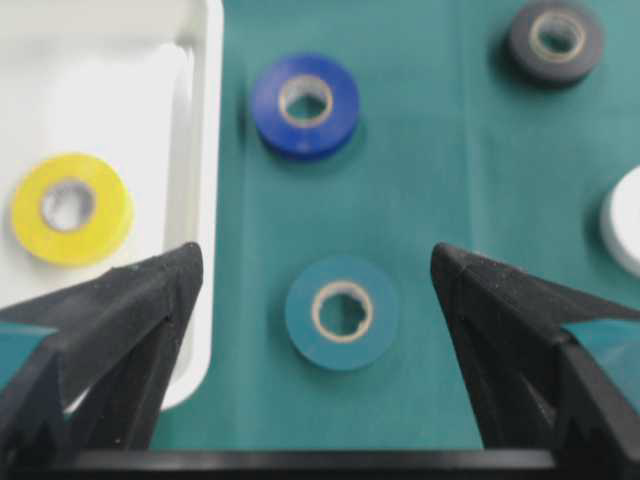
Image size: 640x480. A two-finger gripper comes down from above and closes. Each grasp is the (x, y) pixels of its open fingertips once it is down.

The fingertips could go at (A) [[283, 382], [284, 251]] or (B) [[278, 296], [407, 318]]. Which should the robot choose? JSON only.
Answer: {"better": "B", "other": "slips"}

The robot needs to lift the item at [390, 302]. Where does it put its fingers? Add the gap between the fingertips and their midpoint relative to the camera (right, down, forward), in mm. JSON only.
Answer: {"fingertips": [[272, 301], [410, 329]], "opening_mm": 90, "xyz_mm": [19, 52, 408]}

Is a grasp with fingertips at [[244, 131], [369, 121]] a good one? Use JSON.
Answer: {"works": true}

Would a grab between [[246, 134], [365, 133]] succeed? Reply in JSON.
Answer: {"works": true}

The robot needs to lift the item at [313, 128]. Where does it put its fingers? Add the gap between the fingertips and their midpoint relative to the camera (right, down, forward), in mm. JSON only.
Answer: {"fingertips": [[243, 109], [367, 107]], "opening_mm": 88, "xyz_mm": [-4, -90, 453]}

